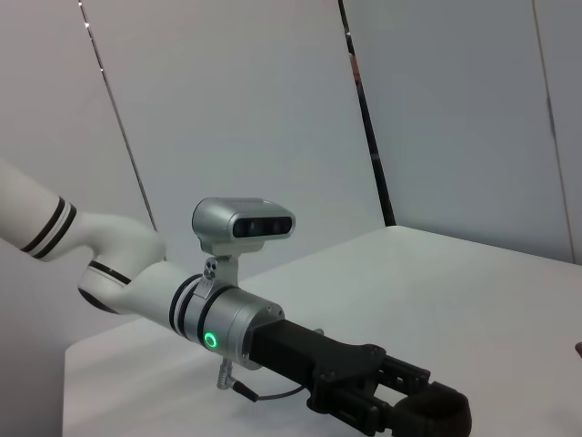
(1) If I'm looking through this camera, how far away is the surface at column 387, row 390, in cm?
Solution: 50.4 cm from the camera.
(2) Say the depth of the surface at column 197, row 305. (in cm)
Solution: 48.0 cm or so.
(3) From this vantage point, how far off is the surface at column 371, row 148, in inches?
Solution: Somewhere near 39.2 in.
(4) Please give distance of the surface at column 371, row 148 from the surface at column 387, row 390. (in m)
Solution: Looks like 0.570 m.
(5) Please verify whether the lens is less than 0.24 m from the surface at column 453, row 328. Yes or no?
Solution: No.
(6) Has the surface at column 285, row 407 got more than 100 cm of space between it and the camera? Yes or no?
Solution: No.
